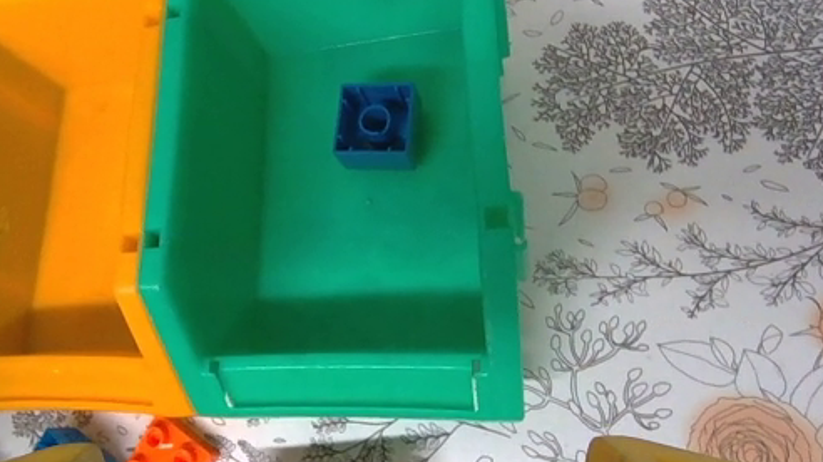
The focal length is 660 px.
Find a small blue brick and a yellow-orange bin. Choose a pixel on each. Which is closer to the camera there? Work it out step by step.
Small blue brick: at (378, 112), depth ≈ 27.0 cm
Yellow-orange bin: at (7, 260), depth ≈ 30.5 cm
Compare the depths: 27.0 < 30.5
Closer: small blue brick
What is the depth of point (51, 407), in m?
0.269
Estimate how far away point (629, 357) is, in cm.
23.8
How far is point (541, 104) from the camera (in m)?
0.274
